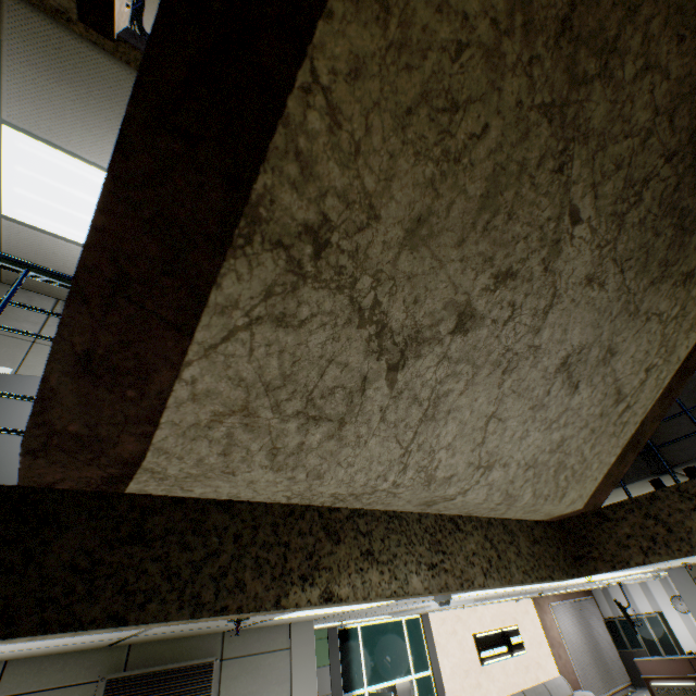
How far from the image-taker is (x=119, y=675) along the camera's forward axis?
9.36ft

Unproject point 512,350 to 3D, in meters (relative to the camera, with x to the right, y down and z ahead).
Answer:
(0.58, 0.01, 1.23)

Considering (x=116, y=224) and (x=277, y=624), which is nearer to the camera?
(x=116, y=224)

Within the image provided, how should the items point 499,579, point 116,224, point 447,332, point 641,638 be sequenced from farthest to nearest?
1. point 641,638
2. point 499,579
3. point 447,332
4. point 116,224

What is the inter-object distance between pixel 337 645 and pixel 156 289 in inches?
426

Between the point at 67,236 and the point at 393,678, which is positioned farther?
the point at 393,678

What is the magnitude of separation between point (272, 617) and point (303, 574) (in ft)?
6.78

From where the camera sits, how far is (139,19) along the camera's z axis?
3.36m

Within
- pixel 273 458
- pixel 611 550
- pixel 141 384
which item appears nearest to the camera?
pixel 141 384

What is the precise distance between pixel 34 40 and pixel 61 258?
6.80 ft

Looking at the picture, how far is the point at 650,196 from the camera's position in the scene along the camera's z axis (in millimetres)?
1227

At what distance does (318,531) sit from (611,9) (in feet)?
5.72

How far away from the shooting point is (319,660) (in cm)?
816

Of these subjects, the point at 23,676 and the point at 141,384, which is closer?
the point at 141,384

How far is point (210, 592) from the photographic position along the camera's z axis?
3.12 ft

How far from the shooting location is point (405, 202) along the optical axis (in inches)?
33.8

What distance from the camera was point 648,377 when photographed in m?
1.73

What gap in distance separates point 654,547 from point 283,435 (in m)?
2.09

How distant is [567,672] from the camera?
12352 millimetres

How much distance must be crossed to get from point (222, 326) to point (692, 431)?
269cm

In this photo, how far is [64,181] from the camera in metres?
3.34

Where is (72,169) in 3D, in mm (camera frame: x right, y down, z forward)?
(-2589, -1680, 3268)

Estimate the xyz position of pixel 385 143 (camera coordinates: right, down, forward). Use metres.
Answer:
(0.08, -0.46, 0.79)
